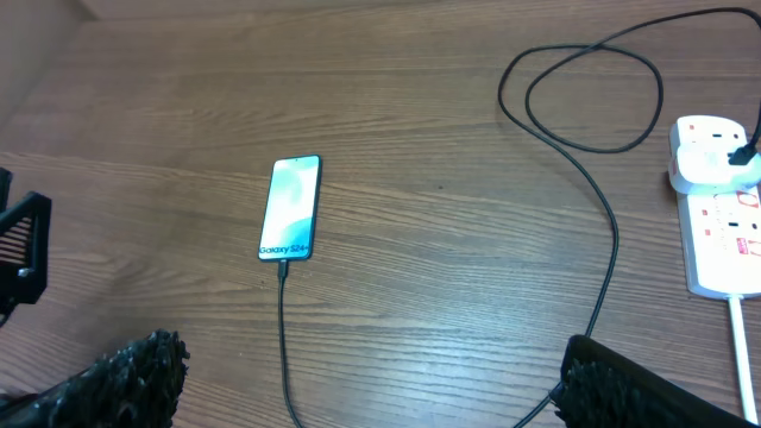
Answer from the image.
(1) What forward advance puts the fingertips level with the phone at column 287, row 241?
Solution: The phone at column 287, row 241 is 14.8 inches ahead.
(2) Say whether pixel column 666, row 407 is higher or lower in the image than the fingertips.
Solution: In the image, pixel column 666, row 407 appears lower than the fingertips.
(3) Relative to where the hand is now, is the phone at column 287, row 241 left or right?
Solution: It's left for the phone at column 287, row 241.
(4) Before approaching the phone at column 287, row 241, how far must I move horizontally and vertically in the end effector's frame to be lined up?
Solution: The gripper should go 4.8 inches to the left and 7.0 inches down.
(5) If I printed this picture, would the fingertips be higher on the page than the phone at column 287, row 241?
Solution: No.
